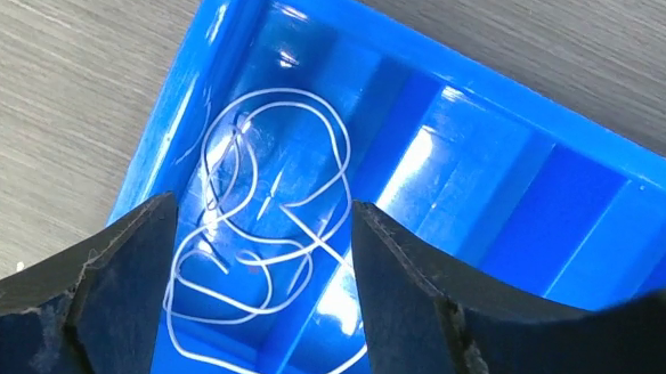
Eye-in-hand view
Q: Camera view: the blue plastic bin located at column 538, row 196 left or right of the gripper? Format: JSON
A: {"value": "right"}
Q: How far forward, along the gripper's axis, is the blue plastic bin from the tips of the jaws? [centimetres] Format: JSON
A: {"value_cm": 5.6}
